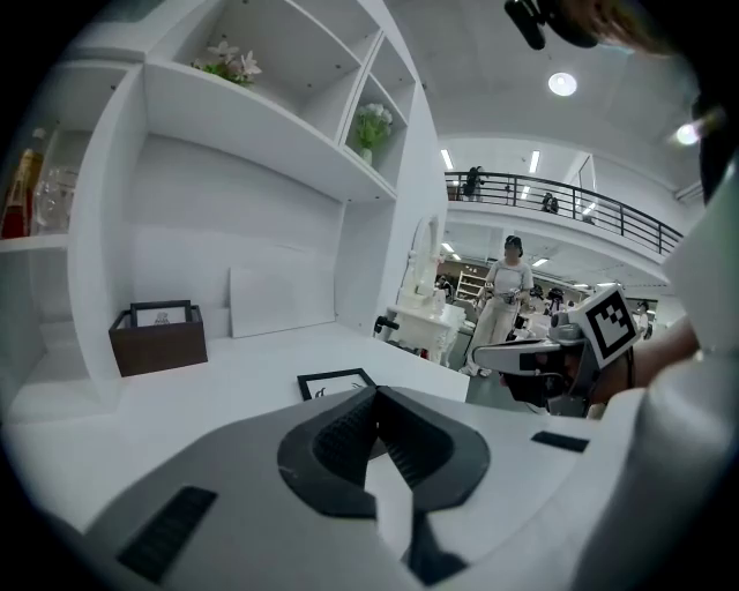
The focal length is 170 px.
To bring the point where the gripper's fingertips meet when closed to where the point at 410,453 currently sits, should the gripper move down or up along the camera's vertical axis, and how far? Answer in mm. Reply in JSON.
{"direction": "down", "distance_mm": 28}

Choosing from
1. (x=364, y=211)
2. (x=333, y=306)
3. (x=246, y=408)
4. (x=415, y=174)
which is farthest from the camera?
(x=415, y=174)

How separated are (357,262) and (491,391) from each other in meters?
2.088

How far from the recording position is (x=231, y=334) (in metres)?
0.412

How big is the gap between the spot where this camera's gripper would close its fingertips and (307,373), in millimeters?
325

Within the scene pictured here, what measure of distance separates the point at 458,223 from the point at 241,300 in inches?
163.00

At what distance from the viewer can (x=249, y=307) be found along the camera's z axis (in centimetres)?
45.0

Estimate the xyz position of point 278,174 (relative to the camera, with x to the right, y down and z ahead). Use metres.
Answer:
(-0.290, -0.385, 0.437)

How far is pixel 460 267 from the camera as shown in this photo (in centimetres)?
426.3

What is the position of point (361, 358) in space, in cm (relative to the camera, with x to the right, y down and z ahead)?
(-3.0, 17.4, 48.8)

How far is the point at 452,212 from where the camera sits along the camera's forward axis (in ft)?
11.404

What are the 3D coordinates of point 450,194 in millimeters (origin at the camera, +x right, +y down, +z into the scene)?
(1878, -2495, 3608)

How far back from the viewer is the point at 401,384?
1.295ft

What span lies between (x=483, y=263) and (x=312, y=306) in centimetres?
454.1

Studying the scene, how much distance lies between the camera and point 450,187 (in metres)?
3.538

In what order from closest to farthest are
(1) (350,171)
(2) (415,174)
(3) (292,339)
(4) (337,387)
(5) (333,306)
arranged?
(4) (337,387)
(1) (350,171)
(3) (292,339)
(5) (333,306)
(2) (415,174)

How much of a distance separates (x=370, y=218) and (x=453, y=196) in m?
4.150

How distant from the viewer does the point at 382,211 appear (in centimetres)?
58.5

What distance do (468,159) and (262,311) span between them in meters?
5.280

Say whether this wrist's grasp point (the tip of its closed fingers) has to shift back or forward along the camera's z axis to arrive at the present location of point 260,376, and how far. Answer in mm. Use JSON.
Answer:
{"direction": "forward", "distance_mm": 201}

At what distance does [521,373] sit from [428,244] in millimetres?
1635

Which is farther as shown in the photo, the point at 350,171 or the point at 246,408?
the point at 350,171

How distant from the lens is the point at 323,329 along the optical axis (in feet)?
2.062

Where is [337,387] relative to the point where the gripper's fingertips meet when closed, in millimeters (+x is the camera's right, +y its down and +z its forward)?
(-80, 132, 227)

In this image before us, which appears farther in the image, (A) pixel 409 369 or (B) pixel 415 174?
(B) pixel 415 174

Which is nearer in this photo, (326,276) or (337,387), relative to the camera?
(337,387)

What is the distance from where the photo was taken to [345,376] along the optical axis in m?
0.370
